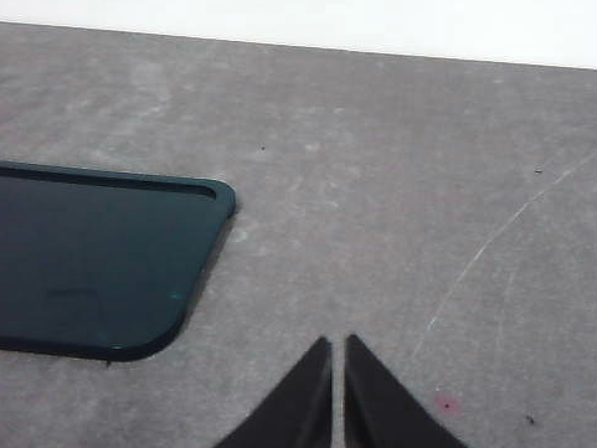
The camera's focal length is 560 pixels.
**Question:** What's the camera depth reading for the point at (384,406)?
**Answer:** 9 centimeters

**Question:** Give me the range from the camera to the point at (530,88).
**Answer:** 60 centimeters

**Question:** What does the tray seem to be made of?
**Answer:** The tray looks like it is made of smooth plastic.

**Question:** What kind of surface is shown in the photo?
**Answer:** It is a flat, mottled grey surface with a few scratches and small marks.

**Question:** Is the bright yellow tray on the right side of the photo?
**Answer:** No, the tray is a dark greenish-black and it is on the left side.

**Question:** Length of the straight line joining the dark tray at (53,261) and the point at (530,88)?
**Answer:** 50 centimeters

